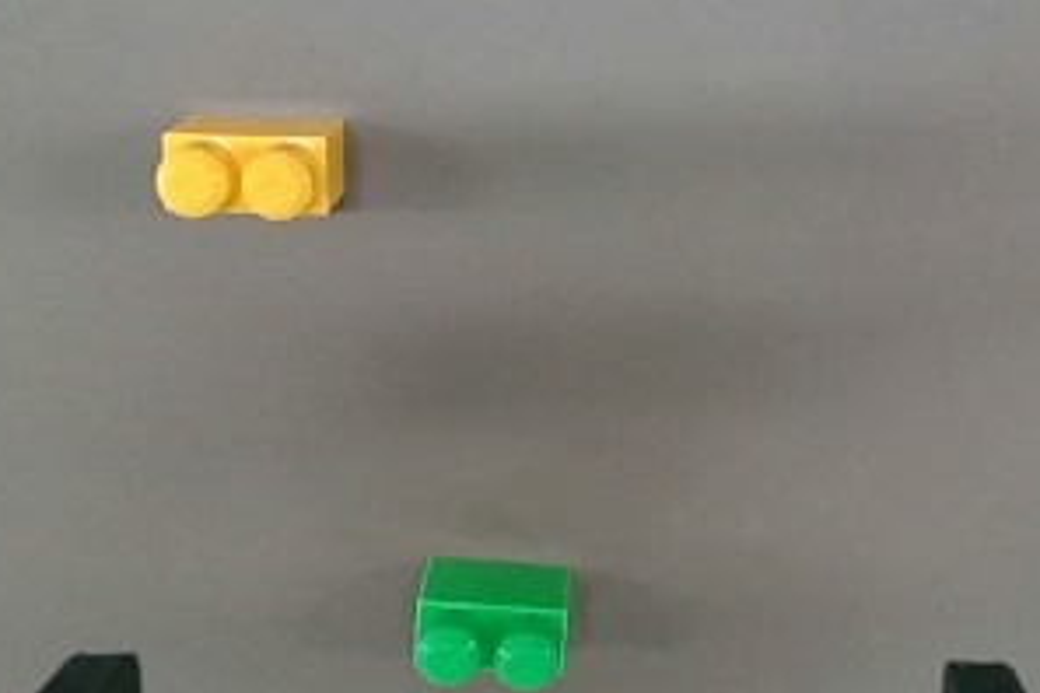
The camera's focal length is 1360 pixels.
What distance separates the yellow block near [229, 166] from the camera (mm)? Leave out the unit.
503
What's the overall length of the yellow block near [229, 166] (mm)? Leave out the unit.
68
